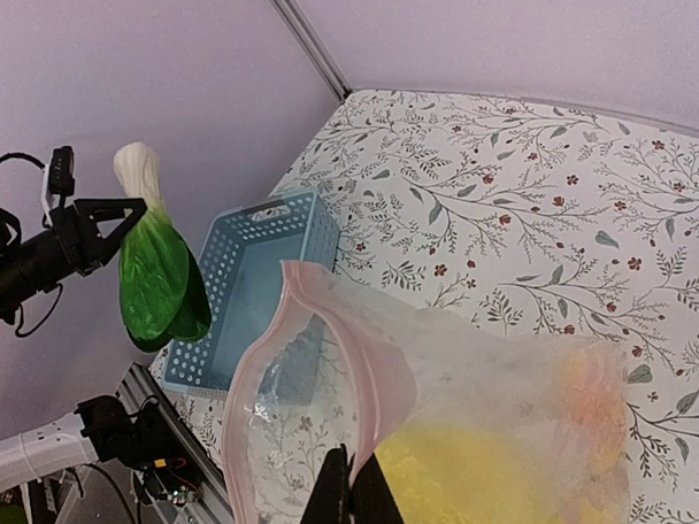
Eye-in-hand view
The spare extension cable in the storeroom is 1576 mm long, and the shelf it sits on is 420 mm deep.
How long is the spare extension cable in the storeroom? The spare extension cable is 1576 mm long.
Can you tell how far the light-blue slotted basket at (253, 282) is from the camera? 61.5 centimetres
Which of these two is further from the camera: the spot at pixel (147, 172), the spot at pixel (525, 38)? The spot at pixel (525, 38)
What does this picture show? A robot arm at the left holds a green and white leafy vegetable near a light-blue basket, while a dark gripper in the foreground is at a clear pink-edged bag on a floral-patterned surface.
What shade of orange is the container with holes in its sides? It isn't orange; it is light blue.
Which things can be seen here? A leafy green vegetable, a light-blue basket, a clear bag with a pink edge, robot arms with black grippers, and a floral-patterned surface.
